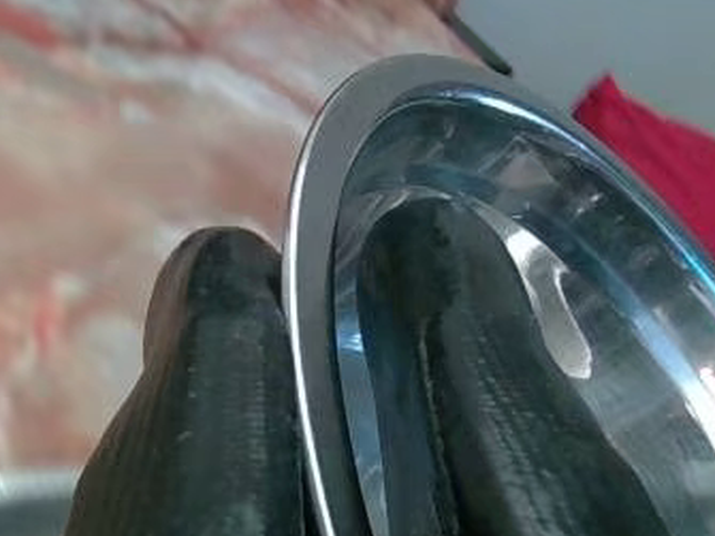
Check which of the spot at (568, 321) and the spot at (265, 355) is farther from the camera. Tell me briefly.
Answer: The spot at (568, 321), by depth.
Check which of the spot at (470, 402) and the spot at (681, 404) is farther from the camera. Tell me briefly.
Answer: The spot at (681, 404), by depth.
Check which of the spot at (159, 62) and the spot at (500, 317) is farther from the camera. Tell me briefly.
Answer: The spot at (159, 62), by depth.
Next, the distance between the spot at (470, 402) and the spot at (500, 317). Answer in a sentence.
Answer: That's roughly 1.1 centimeters.
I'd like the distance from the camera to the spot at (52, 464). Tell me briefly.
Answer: Looks like 23.0 centimeters.
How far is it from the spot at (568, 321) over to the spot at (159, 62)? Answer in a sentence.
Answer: That's roughly 33.7 centimeters.
